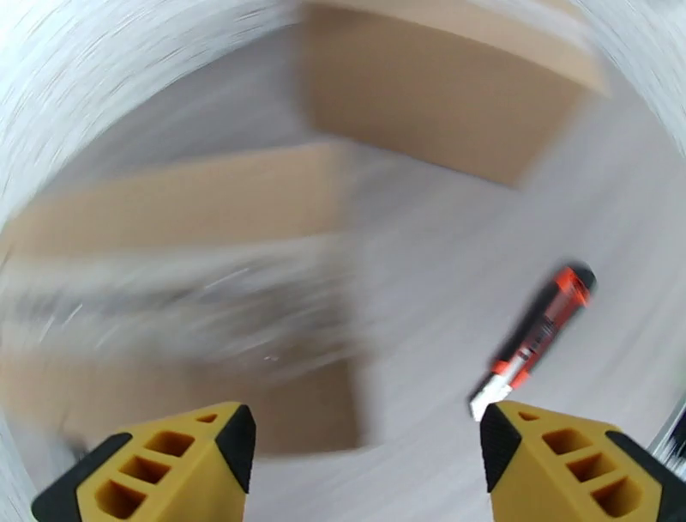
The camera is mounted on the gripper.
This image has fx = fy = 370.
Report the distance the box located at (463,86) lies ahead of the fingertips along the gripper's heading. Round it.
~0.21 m

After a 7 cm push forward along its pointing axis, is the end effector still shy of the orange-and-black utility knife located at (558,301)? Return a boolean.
true

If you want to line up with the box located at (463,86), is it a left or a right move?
right

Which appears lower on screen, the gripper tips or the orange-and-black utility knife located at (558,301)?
the gripper tips

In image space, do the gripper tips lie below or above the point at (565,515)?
above

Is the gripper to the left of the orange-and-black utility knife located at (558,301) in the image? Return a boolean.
true

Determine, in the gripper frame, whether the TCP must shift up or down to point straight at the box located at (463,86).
up

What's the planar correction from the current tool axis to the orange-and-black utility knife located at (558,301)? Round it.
0.18 m to the right, 0.09 m down

